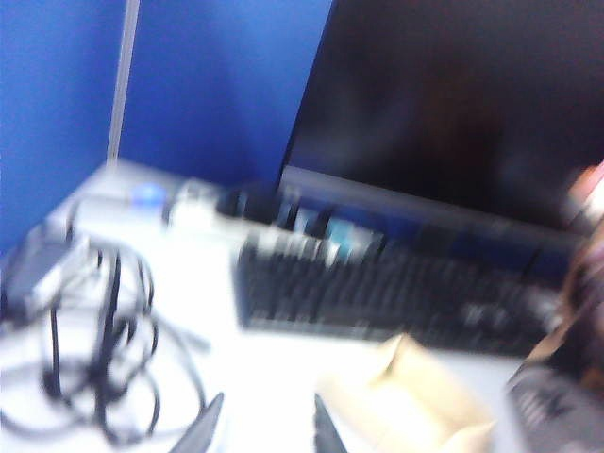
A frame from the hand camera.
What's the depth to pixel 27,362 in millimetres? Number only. 340
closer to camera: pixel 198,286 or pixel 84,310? pixel 84,310
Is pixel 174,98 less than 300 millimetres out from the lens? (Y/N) N
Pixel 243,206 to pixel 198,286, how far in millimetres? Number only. 140
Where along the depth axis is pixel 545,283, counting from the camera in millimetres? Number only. 774
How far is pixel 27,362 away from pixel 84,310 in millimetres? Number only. 71
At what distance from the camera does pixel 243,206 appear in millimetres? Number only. 583
